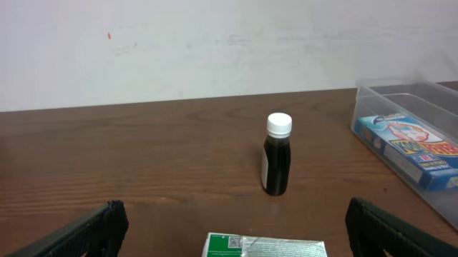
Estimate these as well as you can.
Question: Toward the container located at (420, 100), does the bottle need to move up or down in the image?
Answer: up

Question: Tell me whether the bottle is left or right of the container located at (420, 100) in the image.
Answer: left

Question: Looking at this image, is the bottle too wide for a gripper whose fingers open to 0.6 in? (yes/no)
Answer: yes

